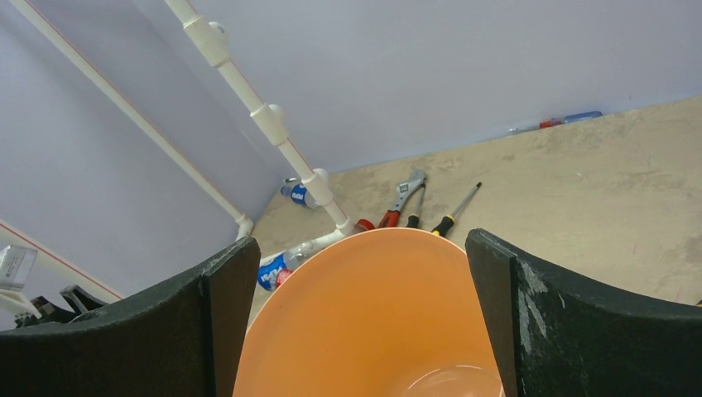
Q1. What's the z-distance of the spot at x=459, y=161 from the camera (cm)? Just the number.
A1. 75.3

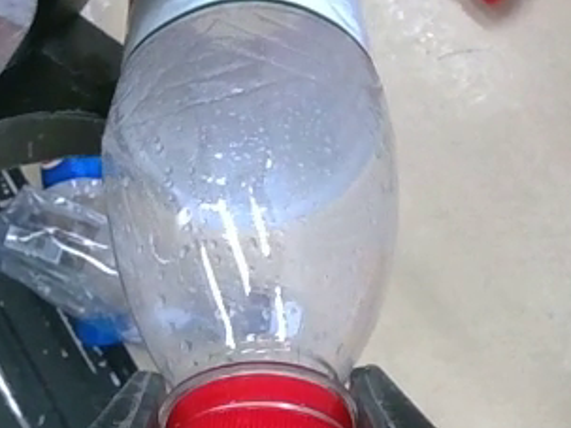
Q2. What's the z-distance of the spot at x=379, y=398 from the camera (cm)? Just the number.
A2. 11.7

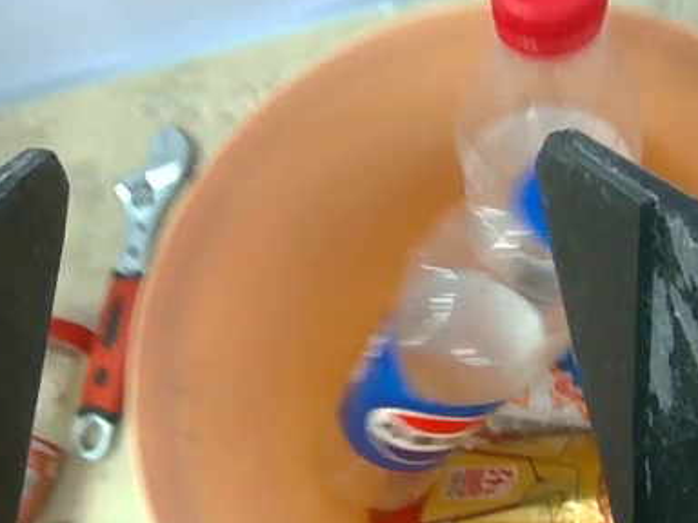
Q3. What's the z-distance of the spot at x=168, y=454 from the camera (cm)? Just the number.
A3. 27.9

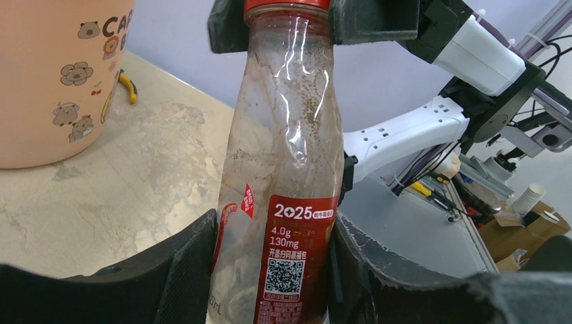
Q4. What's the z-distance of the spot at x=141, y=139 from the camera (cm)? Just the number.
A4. 46.0

